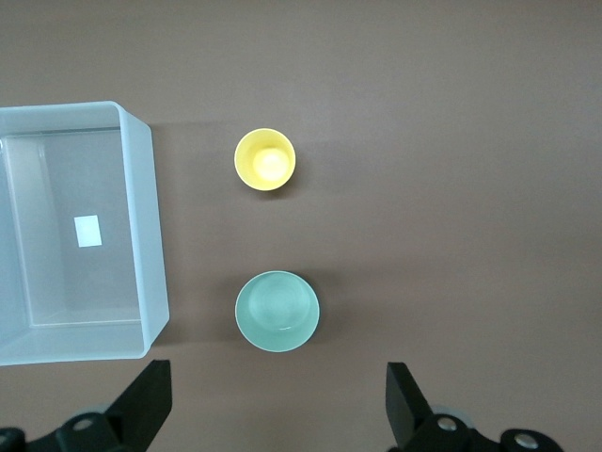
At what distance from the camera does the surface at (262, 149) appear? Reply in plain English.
I'd estimate 53.4 cm.
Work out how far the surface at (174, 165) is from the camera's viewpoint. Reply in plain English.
Looks like 54.1 cm.
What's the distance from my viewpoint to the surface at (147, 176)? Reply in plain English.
The depth is 50.9 cm.
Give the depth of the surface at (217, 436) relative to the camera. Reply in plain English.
Close to 59.0 cm.
